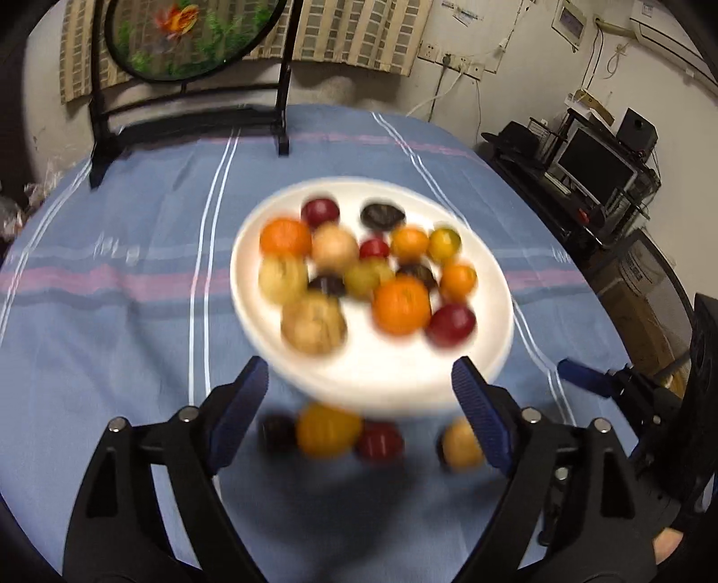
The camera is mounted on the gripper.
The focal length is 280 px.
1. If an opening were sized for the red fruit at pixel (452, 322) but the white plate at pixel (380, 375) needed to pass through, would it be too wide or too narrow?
too narrow
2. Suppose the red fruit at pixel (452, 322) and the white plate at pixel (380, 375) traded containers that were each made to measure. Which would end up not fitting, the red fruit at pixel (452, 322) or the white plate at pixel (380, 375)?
the white plate
